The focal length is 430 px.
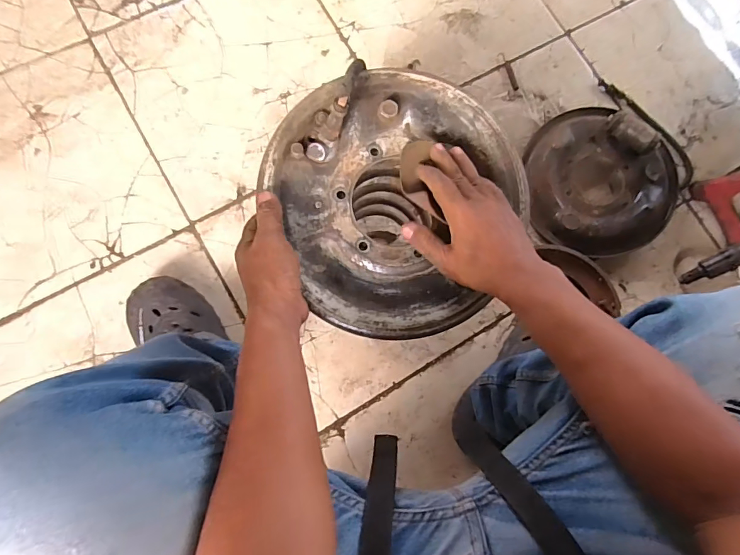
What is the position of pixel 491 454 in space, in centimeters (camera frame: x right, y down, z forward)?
(11.4, 16.5, 39.9)

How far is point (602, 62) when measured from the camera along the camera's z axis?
0.838 metres

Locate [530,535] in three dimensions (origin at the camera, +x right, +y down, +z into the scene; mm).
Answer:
(130, 209, 345)

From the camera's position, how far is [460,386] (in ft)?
2.329

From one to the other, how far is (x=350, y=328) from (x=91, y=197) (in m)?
0.571

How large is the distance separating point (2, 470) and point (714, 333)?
1.598ft

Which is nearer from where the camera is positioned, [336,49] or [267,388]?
[267,388]

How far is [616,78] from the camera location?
83.7cm

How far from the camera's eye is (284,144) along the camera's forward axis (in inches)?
17.09

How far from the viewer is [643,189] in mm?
744

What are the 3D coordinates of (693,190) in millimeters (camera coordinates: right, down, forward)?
(611, -165, 792)

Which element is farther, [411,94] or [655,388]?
[411,94]

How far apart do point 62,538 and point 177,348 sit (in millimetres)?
282

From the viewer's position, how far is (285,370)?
0.355m

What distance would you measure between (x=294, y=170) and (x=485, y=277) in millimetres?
218

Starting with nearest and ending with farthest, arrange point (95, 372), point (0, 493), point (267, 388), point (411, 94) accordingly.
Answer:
1. point (0, 493)
2. point (267, 388)
3. point (95, 372)
4. point (411, 94)

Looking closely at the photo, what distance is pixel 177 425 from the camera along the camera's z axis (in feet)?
1.027

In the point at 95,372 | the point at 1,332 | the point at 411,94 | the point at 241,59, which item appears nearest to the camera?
the point at 95,372

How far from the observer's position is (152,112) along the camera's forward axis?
30.62 inches

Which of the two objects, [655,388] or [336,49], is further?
[336,49]

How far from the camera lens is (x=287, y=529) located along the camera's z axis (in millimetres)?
274

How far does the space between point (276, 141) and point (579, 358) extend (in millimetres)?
339

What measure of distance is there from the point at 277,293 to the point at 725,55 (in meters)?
1.060
